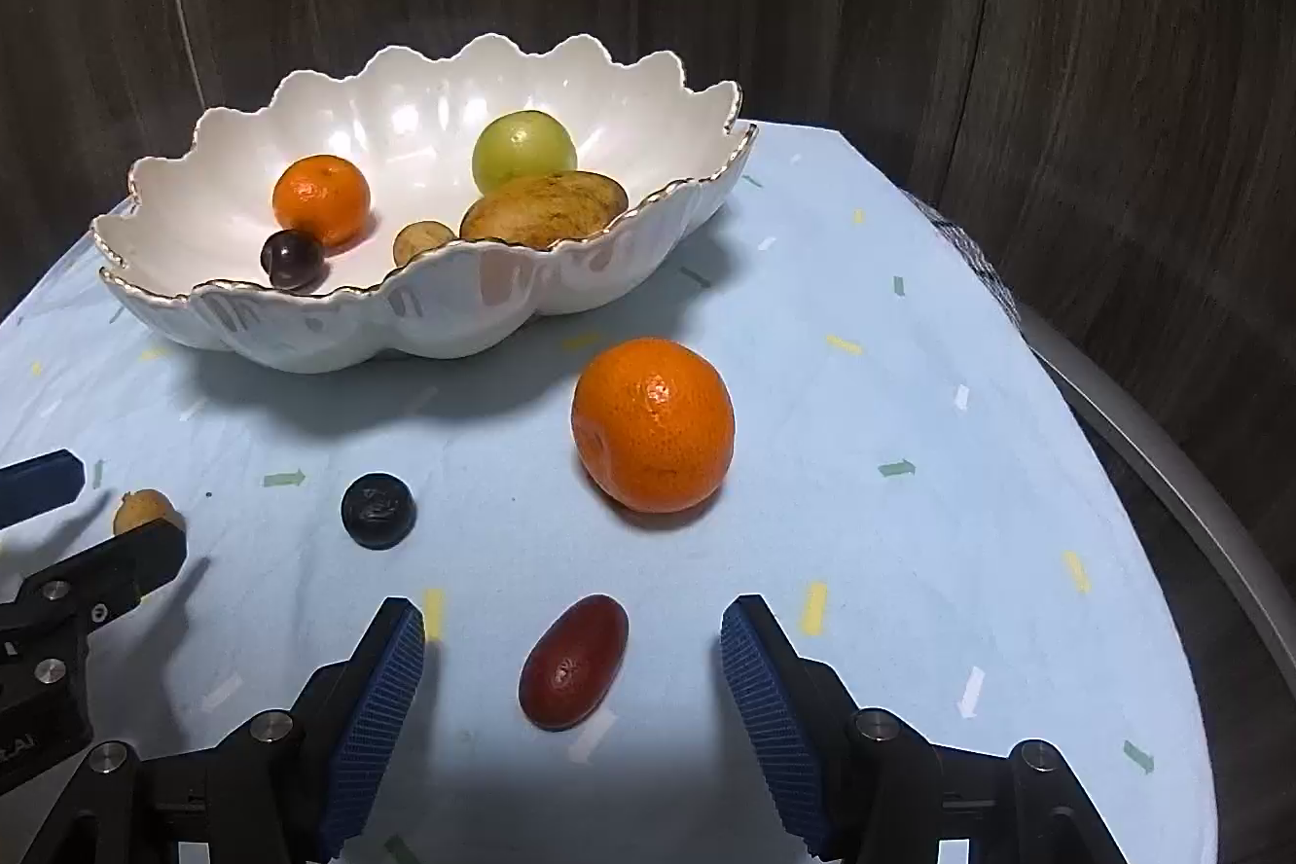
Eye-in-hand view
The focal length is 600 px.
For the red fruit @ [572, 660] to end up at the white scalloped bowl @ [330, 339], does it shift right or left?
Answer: Left.
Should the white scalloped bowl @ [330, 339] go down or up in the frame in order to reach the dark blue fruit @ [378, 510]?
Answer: Down.
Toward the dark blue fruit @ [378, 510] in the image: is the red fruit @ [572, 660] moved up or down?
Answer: Up.
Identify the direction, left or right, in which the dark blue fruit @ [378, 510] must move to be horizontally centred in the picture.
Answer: Right.
